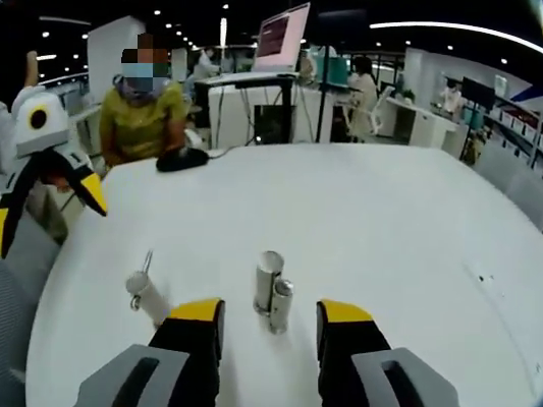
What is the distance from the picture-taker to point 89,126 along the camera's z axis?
228.9cm

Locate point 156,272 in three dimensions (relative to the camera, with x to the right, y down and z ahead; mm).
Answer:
(-123, 74, 200)

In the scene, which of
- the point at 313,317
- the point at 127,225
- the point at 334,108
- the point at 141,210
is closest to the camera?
the point at 313,317

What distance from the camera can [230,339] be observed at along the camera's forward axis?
0.15 meters

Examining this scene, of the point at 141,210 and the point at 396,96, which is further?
the point at 396,96

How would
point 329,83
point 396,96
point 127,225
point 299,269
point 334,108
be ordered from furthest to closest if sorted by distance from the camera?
point 396,96 > point 334,108 > point 329,83 > point 127,225 > point 299,269

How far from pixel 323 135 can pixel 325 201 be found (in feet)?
6.08

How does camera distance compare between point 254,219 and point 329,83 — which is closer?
point 254,219

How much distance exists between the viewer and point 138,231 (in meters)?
0.25

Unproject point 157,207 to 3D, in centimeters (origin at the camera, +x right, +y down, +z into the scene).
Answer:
(-17.3, 0.5, 29.6)

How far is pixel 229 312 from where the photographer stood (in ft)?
0.56

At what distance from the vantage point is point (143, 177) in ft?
1.22

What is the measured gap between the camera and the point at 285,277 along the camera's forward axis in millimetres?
209

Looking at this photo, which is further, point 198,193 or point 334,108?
point 334,108

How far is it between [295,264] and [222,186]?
189 millimetres

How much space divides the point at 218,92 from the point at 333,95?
107.1 cm

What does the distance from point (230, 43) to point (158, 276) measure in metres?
5.46

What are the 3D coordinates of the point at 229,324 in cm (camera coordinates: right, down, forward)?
(-3.5, 10.4, 16.2)

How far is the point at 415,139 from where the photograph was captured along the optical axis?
2.65 m

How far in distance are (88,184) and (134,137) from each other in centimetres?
79.0

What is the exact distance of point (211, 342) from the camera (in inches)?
2.82

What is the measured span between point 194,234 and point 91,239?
0.535 feet

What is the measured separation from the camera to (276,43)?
57.0cm
